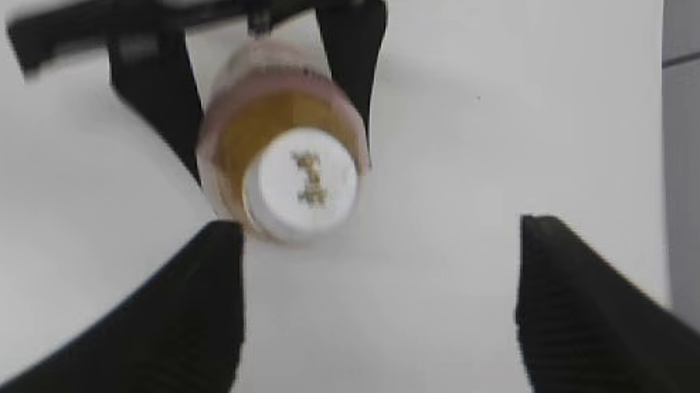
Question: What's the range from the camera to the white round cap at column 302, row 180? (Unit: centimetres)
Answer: 19.1 cm

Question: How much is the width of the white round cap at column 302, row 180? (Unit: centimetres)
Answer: 3.3 cm

